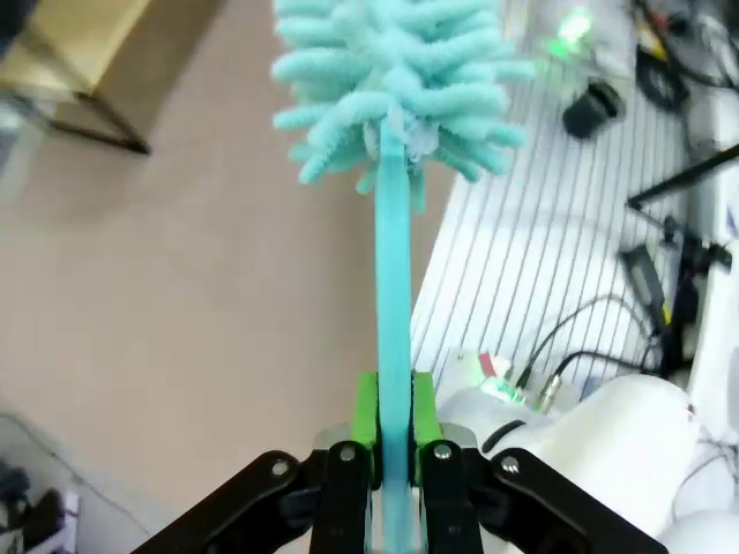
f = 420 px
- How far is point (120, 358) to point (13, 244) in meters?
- Somewhere around 0.255 m.
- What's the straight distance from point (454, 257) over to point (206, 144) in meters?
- Close to 0.395 m.
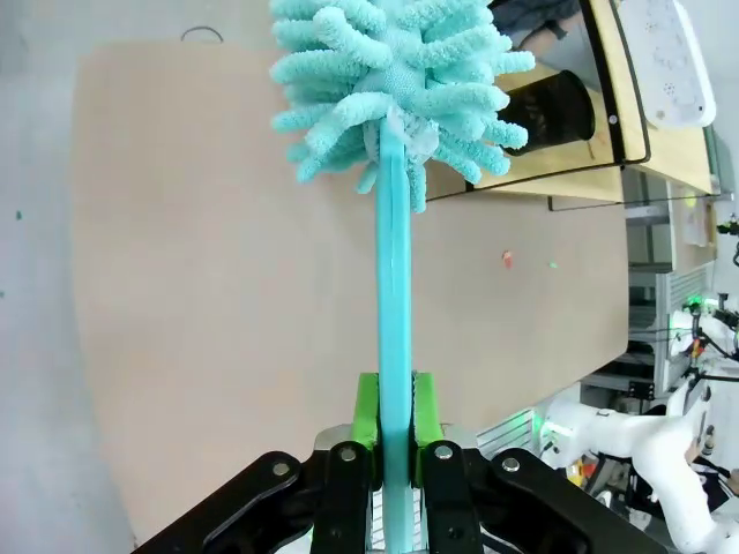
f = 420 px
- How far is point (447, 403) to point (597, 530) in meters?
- Somewhere around 0.591 m.
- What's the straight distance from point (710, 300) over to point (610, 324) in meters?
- Close to 1.766 m.
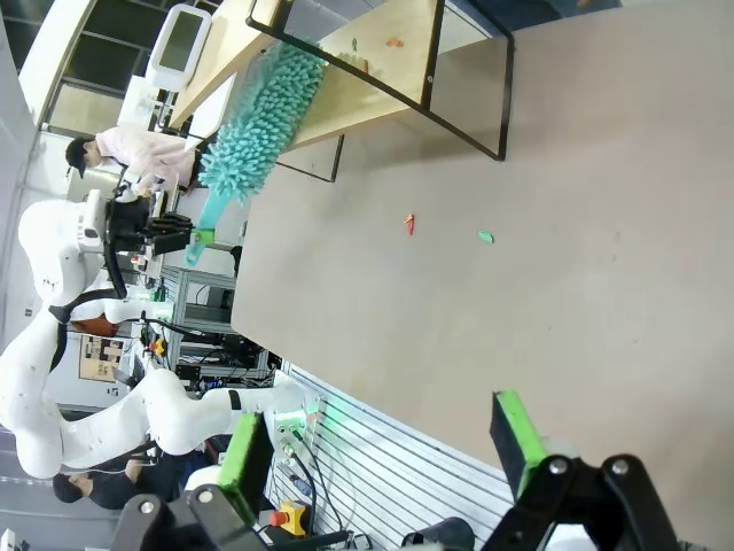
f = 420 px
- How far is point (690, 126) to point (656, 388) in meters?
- Somewhere around 0.272 m.
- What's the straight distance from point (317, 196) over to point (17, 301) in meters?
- Close to 5.818 m.
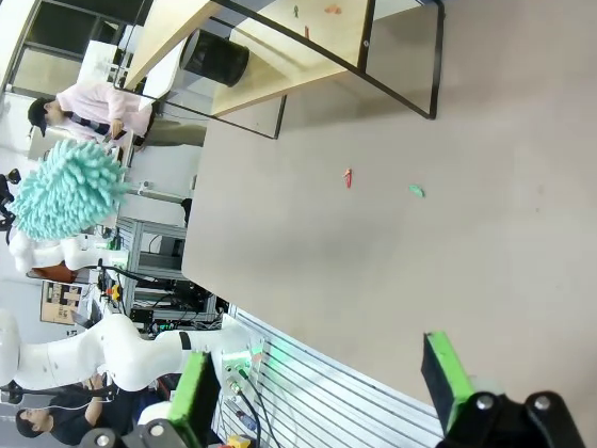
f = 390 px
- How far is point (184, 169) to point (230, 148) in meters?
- Somewhere around 3.207 m.
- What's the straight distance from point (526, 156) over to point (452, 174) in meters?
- Close to 0.105 m.
